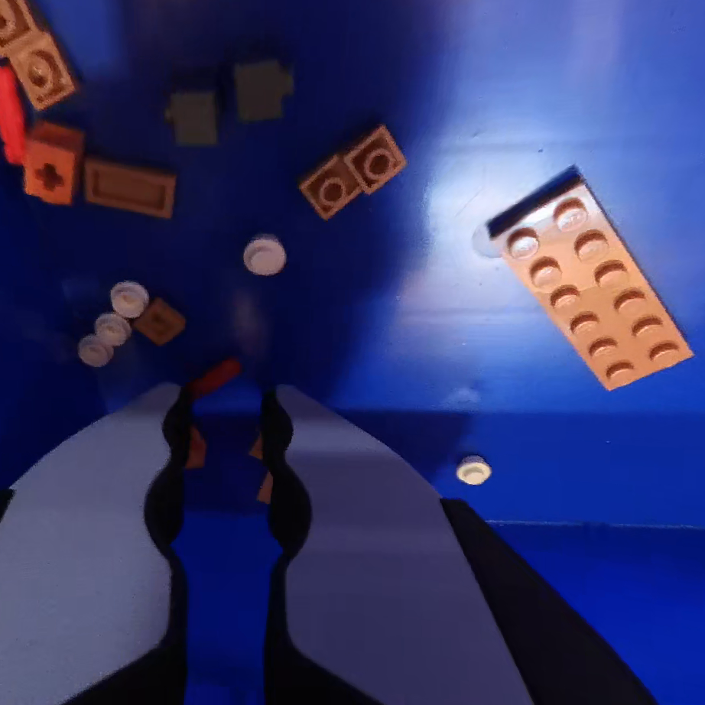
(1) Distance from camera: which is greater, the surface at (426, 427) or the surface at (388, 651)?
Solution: the surface at (426, 427)
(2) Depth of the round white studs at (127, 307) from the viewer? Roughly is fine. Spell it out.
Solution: twelve centimetres
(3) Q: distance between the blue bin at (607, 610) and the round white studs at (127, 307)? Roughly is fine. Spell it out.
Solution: fourteen centimetres
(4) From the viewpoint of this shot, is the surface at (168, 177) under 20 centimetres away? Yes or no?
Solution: yes
